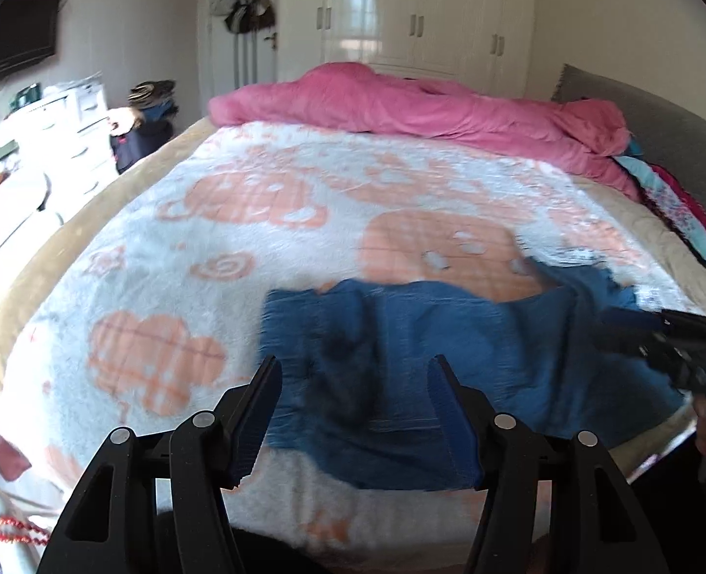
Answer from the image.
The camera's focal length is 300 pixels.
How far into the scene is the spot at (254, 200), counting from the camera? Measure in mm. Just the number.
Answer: 401
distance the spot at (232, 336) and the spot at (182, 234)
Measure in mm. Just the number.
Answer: 187
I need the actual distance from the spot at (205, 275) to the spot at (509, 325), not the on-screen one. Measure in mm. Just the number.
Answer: 294
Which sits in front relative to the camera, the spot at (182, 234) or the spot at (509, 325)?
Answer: spot at (509, 325)
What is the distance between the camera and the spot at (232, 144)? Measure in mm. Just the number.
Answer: 607
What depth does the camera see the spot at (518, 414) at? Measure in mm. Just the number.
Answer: 183
